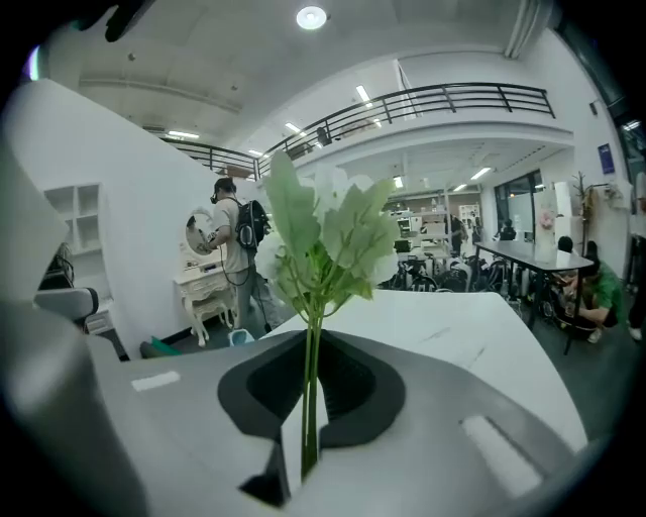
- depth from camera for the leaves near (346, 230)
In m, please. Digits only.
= 0.08
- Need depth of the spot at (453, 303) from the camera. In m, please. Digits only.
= 0.40
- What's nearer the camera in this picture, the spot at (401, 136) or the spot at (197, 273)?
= spot at (197, 273)
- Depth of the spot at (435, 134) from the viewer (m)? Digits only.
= 1.76
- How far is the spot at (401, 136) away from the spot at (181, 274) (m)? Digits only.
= 3.85
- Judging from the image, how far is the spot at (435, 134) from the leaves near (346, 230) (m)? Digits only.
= 3.24
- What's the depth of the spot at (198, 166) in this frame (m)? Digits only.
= 1.63
